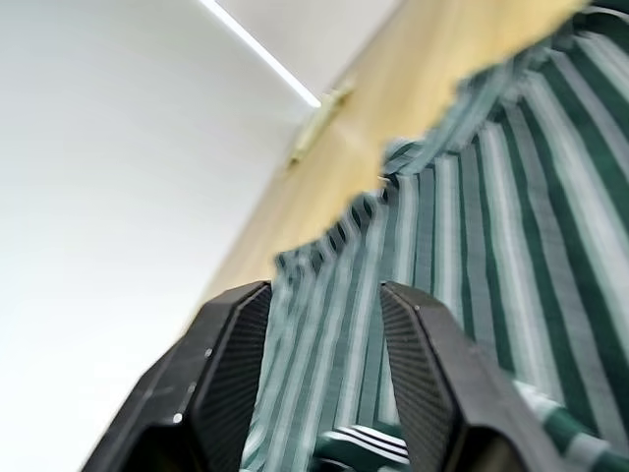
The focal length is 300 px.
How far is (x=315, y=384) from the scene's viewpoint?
0.776ft

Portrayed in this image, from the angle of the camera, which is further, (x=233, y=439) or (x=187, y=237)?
(x=187, y=237)

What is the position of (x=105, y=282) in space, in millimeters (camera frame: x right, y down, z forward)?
(-437, 58, 613)

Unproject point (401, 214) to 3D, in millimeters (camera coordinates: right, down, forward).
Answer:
(72, -34, 258)

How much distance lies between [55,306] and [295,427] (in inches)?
22.70

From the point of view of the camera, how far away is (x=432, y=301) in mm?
77

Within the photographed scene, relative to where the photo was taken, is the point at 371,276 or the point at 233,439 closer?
the point at 233,439

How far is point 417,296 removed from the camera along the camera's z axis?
80 millimetres

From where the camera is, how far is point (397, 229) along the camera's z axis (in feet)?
0.827

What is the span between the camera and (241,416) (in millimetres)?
71

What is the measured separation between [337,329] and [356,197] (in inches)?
5.94

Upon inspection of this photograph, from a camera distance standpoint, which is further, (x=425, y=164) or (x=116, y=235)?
(x=116, y=235)

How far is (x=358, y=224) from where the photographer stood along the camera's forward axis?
31.2cm

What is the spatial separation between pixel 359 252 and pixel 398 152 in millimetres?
117

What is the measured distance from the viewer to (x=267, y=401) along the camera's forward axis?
278mm

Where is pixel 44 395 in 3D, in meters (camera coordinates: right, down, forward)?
(-0.483, 0.249, 0.517)

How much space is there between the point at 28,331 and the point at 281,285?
49.0 centimetres

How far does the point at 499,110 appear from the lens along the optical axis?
22.7 centimetres

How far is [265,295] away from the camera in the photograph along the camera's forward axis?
0.092 metres

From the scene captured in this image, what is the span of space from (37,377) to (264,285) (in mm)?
673

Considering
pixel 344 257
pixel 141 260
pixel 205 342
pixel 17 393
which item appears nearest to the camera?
pixel 205 342

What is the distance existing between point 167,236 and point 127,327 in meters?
0.217

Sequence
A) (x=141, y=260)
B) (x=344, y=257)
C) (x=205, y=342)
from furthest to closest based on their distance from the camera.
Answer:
(x=141, y=260) → (x=344, y=257) → (x=205, y=342)
